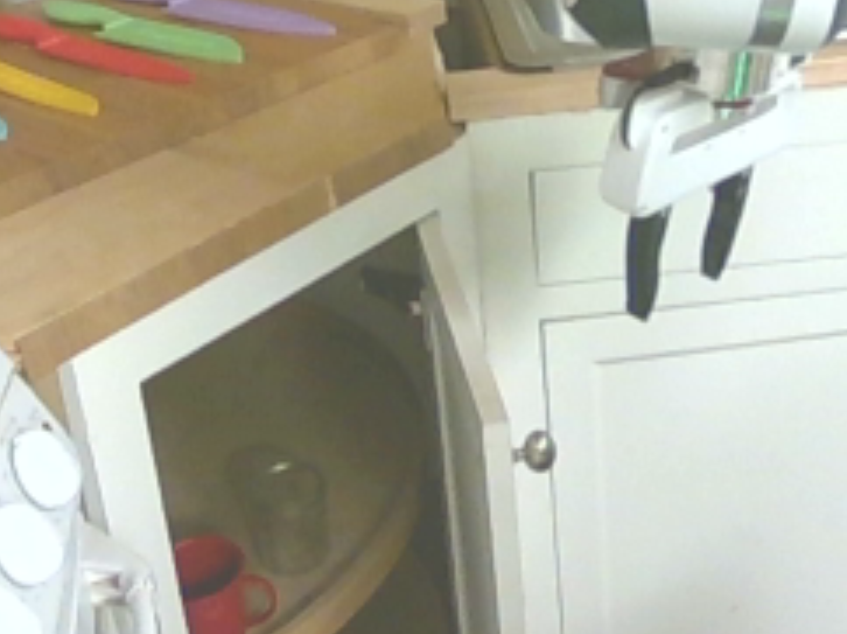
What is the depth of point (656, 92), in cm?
91.2
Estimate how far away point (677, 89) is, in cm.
92.9
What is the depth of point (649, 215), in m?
0.95
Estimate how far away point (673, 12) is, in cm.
80.5
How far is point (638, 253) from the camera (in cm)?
97.5
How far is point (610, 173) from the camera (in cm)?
91.8
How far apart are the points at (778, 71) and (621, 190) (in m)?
0.14
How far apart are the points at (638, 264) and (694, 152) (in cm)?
9.3
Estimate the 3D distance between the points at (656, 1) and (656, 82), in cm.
11.3
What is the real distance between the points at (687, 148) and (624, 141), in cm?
5.6
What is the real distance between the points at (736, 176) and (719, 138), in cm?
6.6
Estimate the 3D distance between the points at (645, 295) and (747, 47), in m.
0.23
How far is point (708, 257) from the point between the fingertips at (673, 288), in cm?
4.3
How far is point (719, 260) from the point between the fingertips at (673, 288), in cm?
4.5
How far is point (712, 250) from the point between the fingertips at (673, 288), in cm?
4.6
